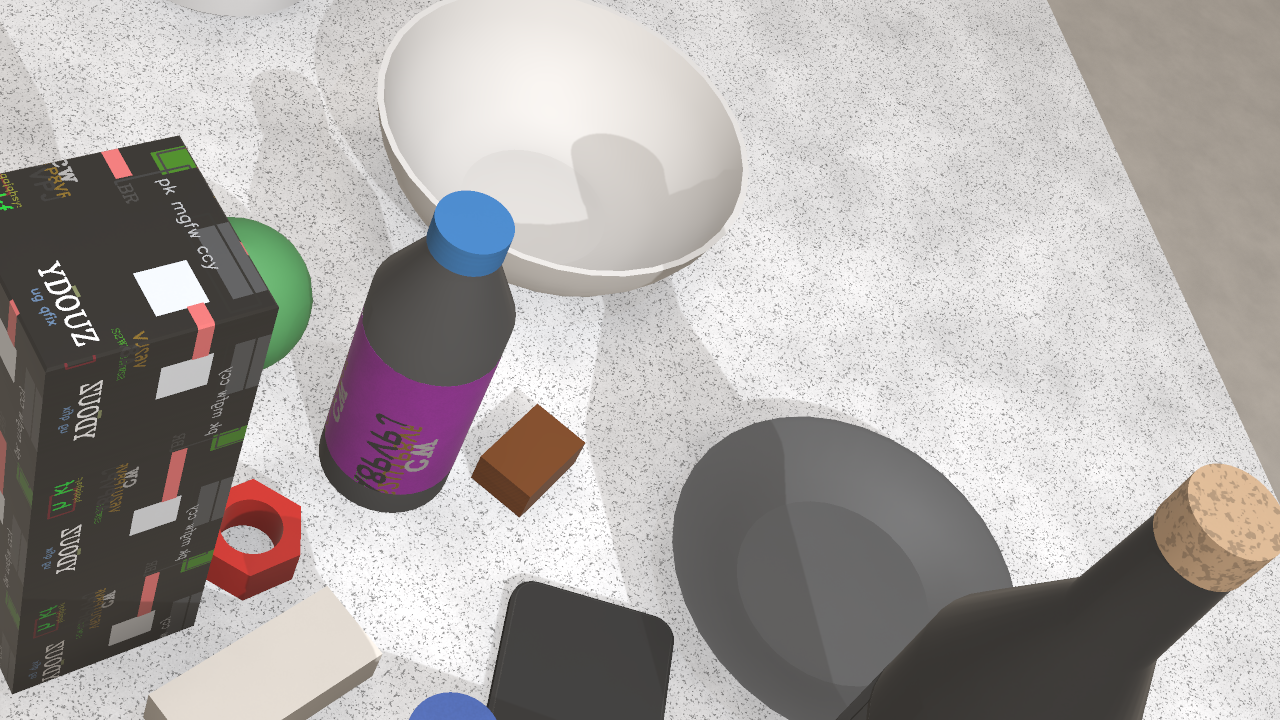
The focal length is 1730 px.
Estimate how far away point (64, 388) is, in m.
0.488
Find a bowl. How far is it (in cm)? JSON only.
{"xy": [564, 138], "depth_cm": 88.4}
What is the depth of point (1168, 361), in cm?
94.4
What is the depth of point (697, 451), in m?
0.801
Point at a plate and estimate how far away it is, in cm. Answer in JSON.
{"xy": [821, 557], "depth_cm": 78.3}
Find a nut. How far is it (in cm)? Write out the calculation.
Location: (271, 521)
Edge pixels: (244, 599), (273, 490)
Span in the image = √((273 - 244)² + (599 - 490)²) = 113 px
Actual span ≈ 4.4 cm
Distance from the camera = focal length × actual span / span in the image = 1730 × 4.4 / 113 = 67.4 cm
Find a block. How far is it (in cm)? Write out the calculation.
Location: (527, 460)
Edge pixels: (492, 494), (562, 424)
Span in the image = √((562 - 492)² + (494 - 424)²) = 99 px
Actual span ≈ 4.5 cm
Distance from the camera = focal length × actual span / span in the image = 1730 × 4.5 / 99 = 78.6 cm
